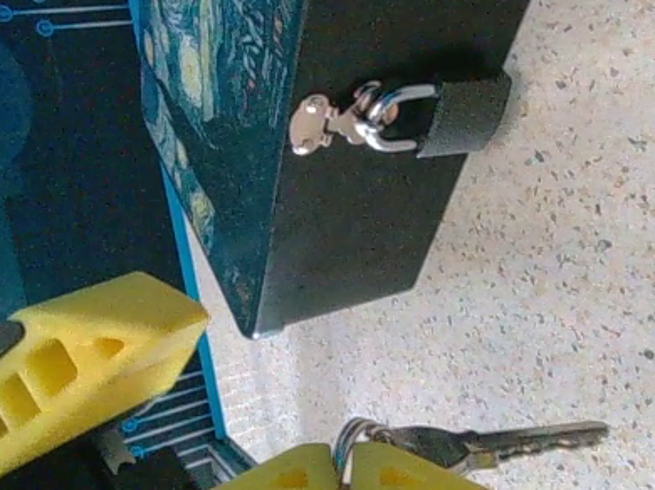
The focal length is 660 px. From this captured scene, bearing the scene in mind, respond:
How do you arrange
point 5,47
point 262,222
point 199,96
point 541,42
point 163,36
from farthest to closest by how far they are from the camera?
point 5,47 → point 163,36 → point 199,96 → point 262,222 → point 541,42

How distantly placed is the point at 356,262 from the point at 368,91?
0.091 meters

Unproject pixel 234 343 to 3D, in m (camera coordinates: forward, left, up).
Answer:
(0.630, 0.089, -0.093)

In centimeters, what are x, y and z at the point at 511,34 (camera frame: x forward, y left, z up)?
(22.4, -6.3, 7.3)

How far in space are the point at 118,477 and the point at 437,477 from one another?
136 mm

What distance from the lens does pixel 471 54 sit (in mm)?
222

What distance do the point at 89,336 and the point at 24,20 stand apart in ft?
2.306

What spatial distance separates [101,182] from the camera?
76.4 centimetres

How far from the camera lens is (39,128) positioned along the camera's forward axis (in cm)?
73.3

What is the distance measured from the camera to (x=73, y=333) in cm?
14.0

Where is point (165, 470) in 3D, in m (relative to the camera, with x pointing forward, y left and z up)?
(0.196, 0.048, -0.067)

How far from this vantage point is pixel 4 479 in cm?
17.1

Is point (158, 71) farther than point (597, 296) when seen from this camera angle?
Yes

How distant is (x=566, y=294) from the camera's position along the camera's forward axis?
0.755 ft

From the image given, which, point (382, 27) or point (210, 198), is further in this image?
point (210, 198)

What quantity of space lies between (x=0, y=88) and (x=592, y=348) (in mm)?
695

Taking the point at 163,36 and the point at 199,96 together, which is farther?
the point at 163,36

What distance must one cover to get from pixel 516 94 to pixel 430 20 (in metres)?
0.048

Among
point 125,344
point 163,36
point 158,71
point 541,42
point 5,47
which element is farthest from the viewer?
point 5,47

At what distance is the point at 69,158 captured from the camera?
74.8cm

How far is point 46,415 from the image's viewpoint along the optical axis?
0.143 m

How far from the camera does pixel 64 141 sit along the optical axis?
745 mm

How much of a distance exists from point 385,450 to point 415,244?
0.208 m
